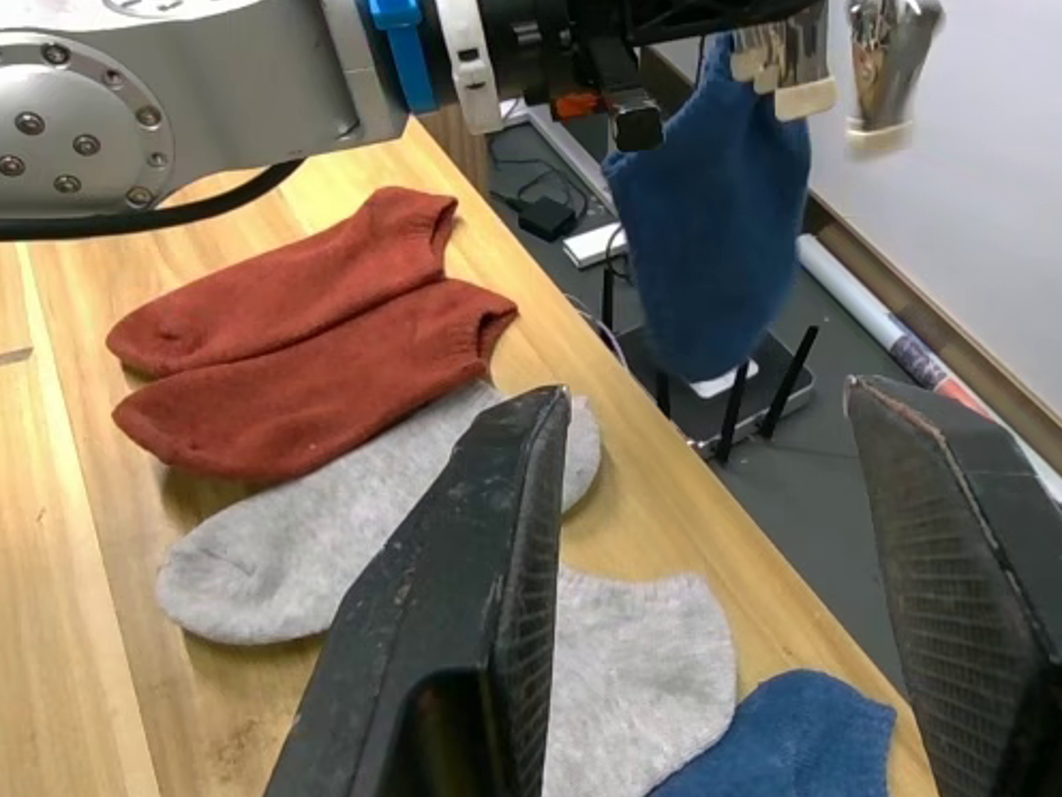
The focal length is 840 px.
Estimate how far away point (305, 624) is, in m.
0.317
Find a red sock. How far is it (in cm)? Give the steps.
Position in the image: (287, 294)
Opposite edges: (124, 362), (452, 214)
Span in the image = sqrt((452 - 124)**2 + (362 - 214)**2) = 360 px
True span ~ 19.1 cm
Distance = focal length * true span / span in the image = 840 * 19.1 / 360 = 44.6 cm
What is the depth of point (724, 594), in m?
0.343
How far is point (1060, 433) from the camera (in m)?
1.117
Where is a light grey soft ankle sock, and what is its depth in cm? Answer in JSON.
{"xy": [264, 568], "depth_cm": 33.5}
